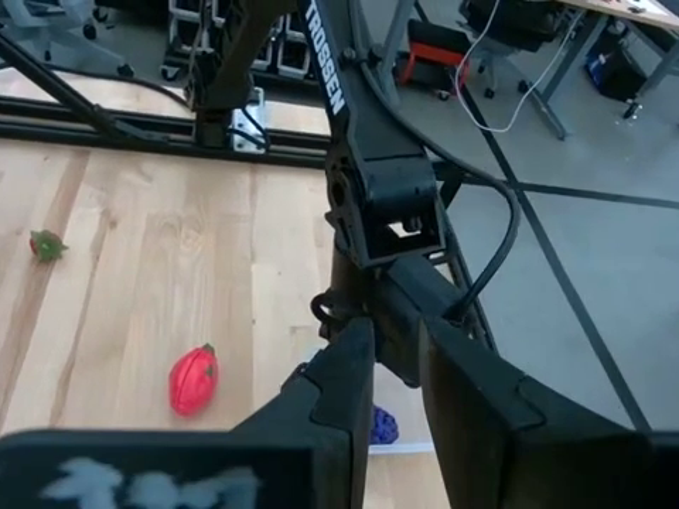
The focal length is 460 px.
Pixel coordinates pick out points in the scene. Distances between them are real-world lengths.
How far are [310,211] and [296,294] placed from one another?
16.3cm

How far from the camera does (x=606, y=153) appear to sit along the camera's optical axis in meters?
3.03

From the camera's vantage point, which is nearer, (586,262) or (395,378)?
(395,378)

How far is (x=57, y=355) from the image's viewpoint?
488 millimetres

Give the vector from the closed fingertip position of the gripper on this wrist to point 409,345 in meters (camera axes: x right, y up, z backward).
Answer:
(0.035, -0.043, -0.202)

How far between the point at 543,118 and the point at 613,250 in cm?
122.7

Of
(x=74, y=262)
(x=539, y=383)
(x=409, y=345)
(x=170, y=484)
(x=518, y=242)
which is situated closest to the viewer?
(x=170, y=484)

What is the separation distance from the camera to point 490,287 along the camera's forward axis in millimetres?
1934

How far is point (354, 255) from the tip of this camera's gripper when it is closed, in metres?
0.22

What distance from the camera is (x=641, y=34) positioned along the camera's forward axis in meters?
3.47

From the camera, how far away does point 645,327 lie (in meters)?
2.01

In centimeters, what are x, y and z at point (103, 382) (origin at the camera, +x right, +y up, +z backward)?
(-24.7, -13.4, -48.2)

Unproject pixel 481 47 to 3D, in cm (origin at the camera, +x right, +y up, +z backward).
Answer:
(91.4, 133.0, -291.0)

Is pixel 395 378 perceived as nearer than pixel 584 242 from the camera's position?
Yes

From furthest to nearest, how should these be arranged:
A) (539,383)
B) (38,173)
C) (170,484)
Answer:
1. (38,173)
2. (539,383)
3. (170,484)

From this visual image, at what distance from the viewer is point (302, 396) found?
0.07 metres

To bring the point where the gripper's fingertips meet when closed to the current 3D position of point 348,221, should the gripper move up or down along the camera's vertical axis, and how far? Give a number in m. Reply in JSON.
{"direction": "up", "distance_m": 0.043}

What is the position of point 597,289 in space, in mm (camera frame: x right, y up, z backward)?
(1207, -162, -2099)

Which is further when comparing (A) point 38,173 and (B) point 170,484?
(A) point 38,173

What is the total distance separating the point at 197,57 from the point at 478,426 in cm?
66.2

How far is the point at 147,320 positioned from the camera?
1.768 feet

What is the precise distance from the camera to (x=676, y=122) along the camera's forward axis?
3.64 metres

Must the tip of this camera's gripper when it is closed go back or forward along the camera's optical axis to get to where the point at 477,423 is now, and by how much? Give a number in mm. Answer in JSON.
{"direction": "back", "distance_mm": 40}

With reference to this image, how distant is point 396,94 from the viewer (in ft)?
9.29

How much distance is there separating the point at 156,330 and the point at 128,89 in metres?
0.48

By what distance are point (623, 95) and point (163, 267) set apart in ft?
13.79

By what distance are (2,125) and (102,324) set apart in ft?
1.21
